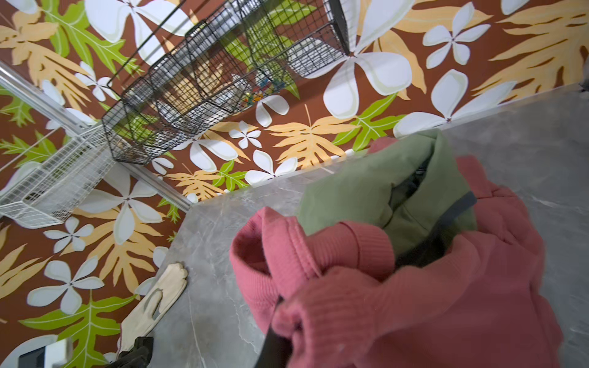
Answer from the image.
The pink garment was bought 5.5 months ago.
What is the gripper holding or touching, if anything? Possibly the pink fabric
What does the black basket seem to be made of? It seems to be made of metal wire.
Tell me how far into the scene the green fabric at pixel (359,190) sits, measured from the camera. Approximately 257 millimetres.
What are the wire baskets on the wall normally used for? They are normally used for storing and organising small items.
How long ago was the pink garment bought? 5.5 months ago
